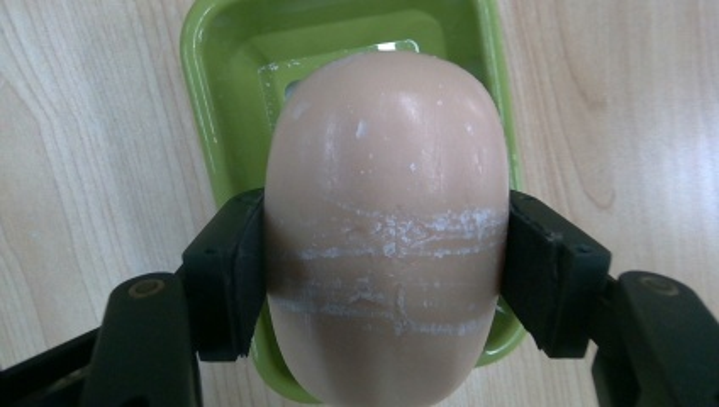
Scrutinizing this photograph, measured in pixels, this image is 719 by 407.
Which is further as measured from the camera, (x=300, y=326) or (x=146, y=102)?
(x=146, y=102)

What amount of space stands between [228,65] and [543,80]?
12.1 centimetres

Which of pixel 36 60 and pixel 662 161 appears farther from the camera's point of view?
pixel 662 161

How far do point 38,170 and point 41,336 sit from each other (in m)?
0.06

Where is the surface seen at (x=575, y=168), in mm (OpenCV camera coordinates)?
(90, -14, 153)

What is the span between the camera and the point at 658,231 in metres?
0.16

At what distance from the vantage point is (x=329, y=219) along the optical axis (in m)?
0.08

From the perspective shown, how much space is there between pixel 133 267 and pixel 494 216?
0.13 metres

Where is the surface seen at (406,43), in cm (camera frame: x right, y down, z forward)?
(1.8, -6.1, 13.9)

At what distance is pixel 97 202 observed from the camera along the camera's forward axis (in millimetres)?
137

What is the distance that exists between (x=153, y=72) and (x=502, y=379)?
188 mm

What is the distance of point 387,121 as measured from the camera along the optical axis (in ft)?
0.24

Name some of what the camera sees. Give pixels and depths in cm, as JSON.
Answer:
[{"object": "green soap dish", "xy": [211, 102], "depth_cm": 10.8}, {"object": "pale pink oval soap bar", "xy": [385, 170], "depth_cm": 7.3}]

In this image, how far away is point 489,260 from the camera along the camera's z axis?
3.26 inches

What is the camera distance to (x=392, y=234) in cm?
7.5

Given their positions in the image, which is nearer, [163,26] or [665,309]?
[665,309]

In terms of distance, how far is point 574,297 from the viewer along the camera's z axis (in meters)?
0.07

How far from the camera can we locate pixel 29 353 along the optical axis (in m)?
0.14
